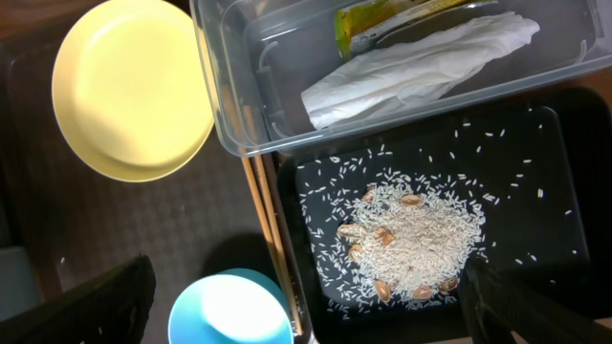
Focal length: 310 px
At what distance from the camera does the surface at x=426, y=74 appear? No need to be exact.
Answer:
Close to 26 centimetres.
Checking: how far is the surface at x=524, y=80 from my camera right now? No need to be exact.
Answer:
It's 23 centimetres away.
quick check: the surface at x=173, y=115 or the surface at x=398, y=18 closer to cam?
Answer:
The surface at x=398, y=18 is in front.
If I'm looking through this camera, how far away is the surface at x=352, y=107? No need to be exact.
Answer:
It's roughly 27 centimetres from the lens.
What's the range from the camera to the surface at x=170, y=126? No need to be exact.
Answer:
33 centimetres, roughly.
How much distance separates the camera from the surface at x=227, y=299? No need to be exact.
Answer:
Somewhere near 33 centimetres.
